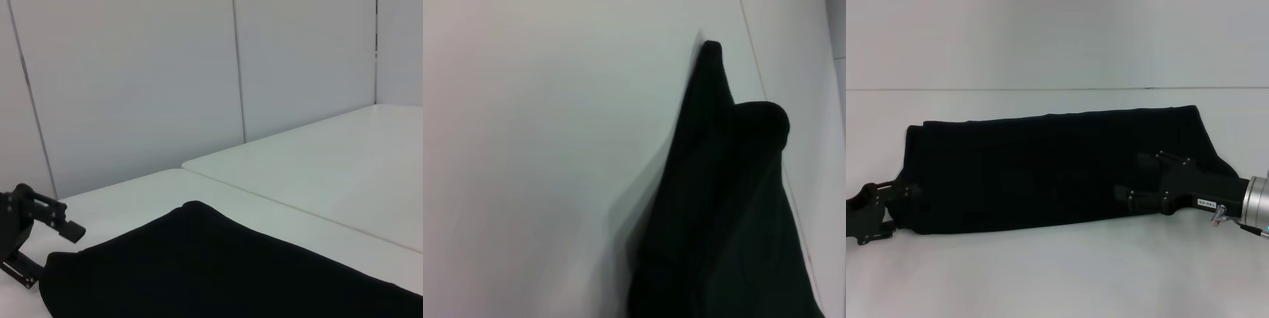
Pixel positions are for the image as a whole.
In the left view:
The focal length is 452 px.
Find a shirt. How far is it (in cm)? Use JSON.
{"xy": [245, 292], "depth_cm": 42.1}
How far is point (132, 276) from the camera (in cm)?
46.7
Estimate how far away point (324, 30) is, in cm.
99.5
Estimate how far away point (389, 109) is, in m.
1.080
